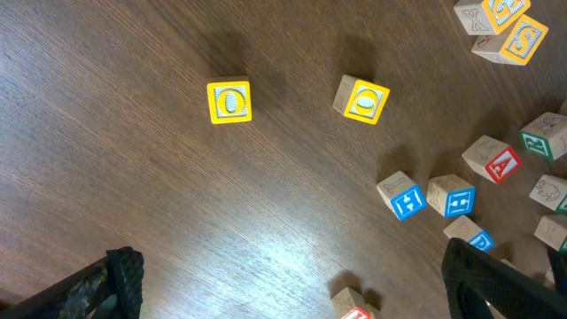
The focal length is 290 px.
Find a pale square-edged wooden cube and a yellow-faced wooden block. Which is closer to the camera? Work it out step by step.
Pale square-edged wooden cube: at (449, 190), depth ≈ 27.8 cm
Yellow-faced wooden block: at (227, 89), depth ≈ 20.7 cm
Comparison: 20.7 < 27.8
Closer: yellow-faced wooden block
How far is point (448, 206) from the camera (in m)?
0.282
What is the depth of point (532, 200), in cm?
33.9
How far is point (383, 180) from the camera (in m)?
0.295
